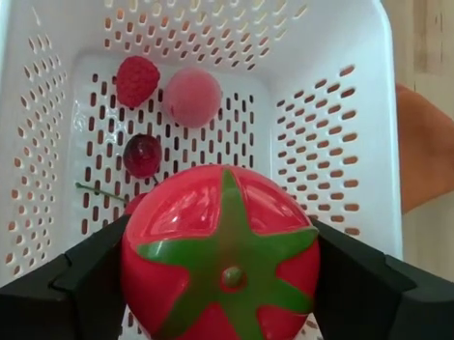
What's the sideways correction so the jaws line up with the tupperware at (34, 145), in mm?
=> Left by 73 mm
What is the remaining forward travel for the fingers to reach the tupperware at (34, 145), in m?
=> 0.024 m
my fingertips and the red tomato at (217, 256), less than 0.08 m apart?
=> Yep
